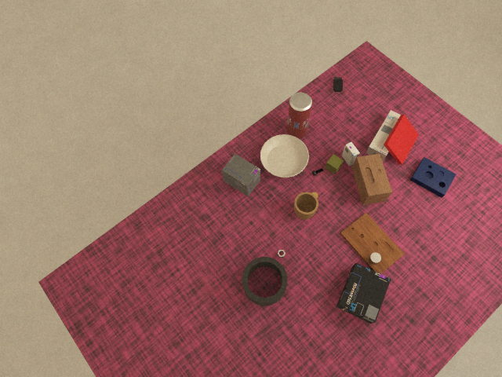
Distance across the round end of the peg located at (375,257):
2.3 cm
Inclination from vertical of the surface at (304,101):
90 deg
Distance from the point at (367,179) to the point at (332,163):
9.6 cm
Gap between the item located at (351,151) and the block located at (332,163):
1.6 cm
